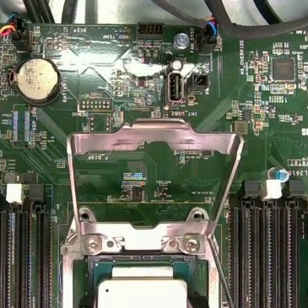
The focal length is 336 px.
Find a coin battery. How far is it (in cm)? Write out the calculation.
Location: (38, 80)
Opposite edges: (24, 60), (49, 102)
Apparent size = √((49 − 24)² + (102 − 60)²) = 49 px
True size ≈ 2.3 cm
Depth = focal length × true size ÷ apparent size = 336 × 2.3 ÷ 49 = 15.8 cm
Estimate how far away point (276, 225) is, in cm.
16.0
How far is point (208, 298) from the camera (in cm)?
16.1
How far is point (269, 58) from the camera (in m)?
0.168
